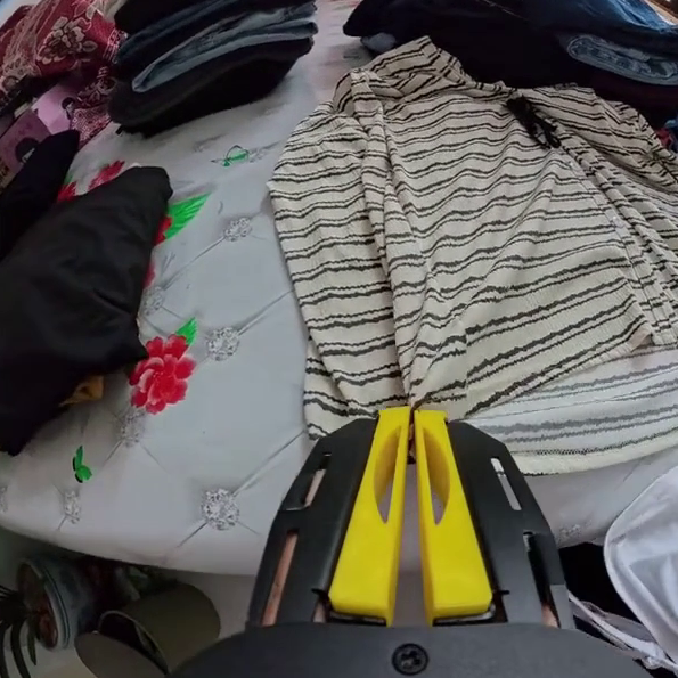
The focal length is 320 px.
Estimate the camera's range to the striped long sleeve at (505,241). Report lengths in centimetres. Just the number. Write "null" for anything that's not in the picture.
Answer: 29.4
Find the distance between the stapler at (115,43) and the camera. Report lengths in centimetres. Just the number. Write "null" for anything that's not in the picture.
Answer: null
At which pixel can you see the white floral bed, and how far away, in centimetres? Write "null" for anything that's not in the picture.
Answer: (210,356), 30.8 cm
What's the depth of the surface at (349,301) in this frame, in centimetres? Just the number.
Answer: 29.9
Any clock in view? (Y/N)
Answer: N
